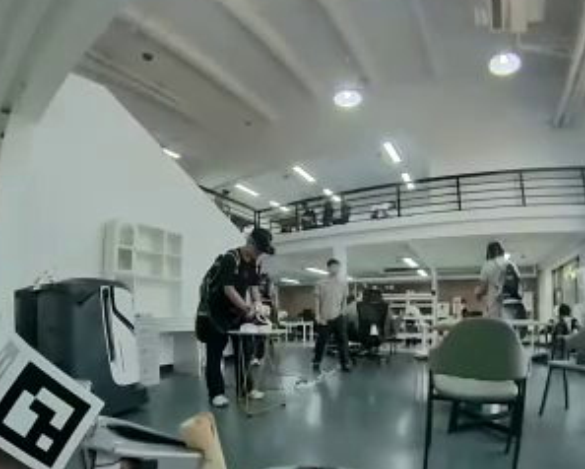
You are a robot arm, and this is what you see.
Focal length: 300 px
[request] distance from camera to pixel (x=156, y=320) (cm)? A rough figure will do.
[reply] 316 cm.
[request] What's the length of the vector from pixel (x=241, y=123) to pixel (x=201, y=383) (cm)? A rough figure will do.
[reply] 724 cm.
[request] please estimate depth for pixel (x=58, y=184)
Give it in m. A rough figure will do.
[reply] 2.84 m.
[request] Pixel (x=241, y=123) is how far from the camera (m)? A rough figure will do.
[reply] 8.47 m.
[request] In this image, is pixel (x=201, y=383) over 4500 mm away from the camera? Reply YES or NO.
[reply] NO.
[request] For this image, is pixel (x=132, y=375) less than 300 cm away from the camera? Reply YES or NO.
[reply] YES.
